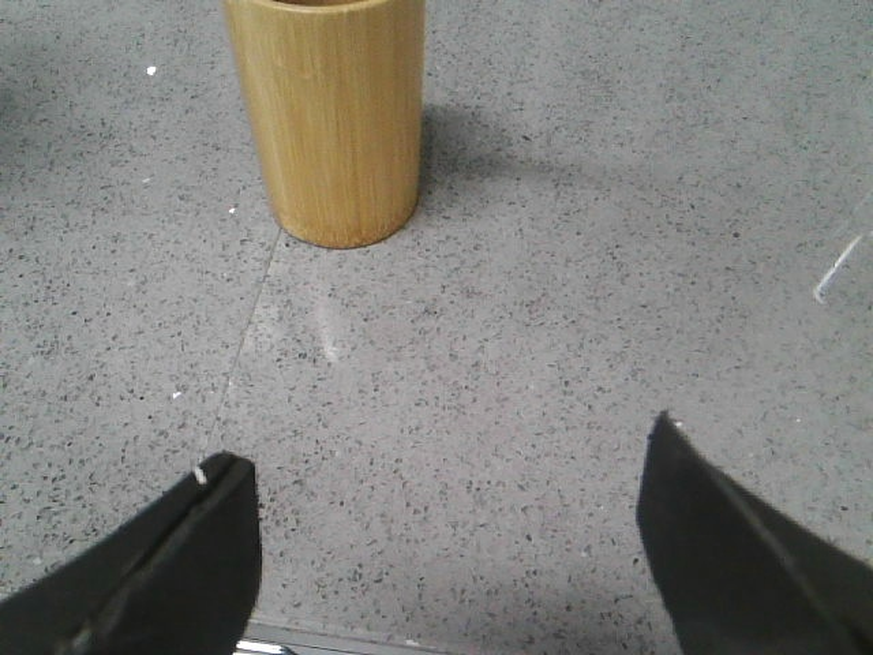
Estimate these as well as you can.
the tan bamboo holder @ (329, 68) lateral displacement: Left 4.3 cm
the tan bamboo holder @ (329, 68) camera range: 25.5 cm
EE vertical move in image to aim at the tan bamboo holder @ (329, 68): Up
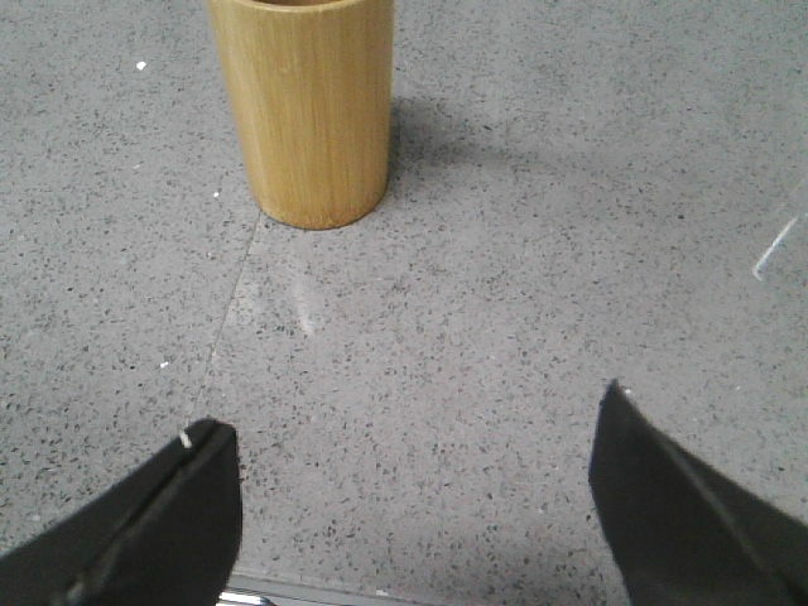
the tan bamboo holder @ (307, 63) lateral displacement: Left 4.2 cm
the tan bamboo holder @ (307, 63) camera range: 25.6 cm
EE vertical move in image to aim at the tan bamboo holder @ (307, 63): Up
